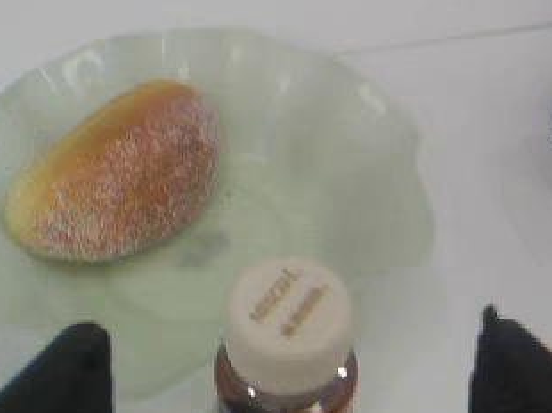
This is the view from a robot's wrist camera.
The maximum extent of the bread seen at (123, 182) is roughly 10.7 centimetres.
The real width of the bread seen at (123, 182) is roughly 6.4 centimetres.
Seen from the camera, the bread seen at (123, 182) lies at a depth of 38.4 centimetres.
